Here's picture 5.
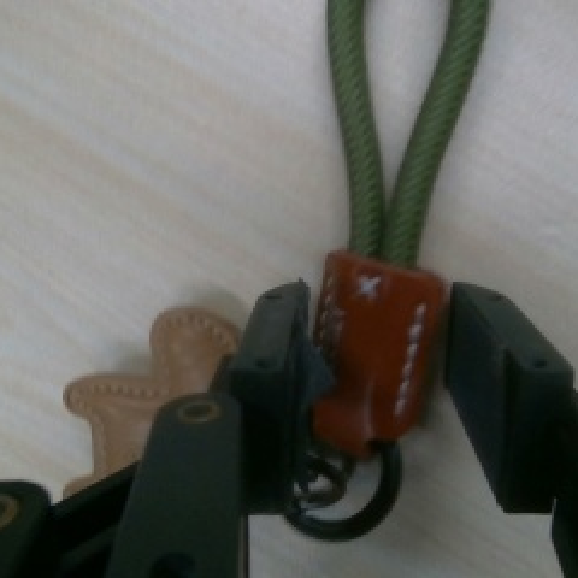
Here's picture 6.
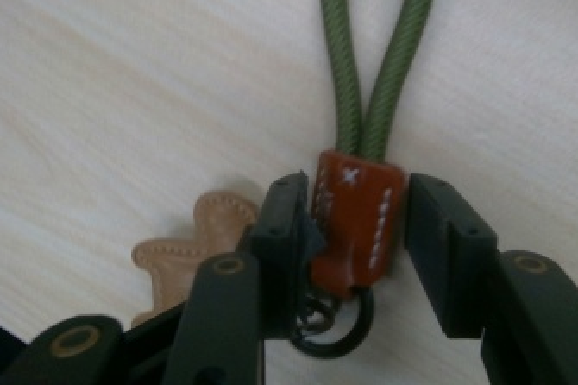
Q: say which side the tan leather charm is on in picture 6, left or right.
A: left
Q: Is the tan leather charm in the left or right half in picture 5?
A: left
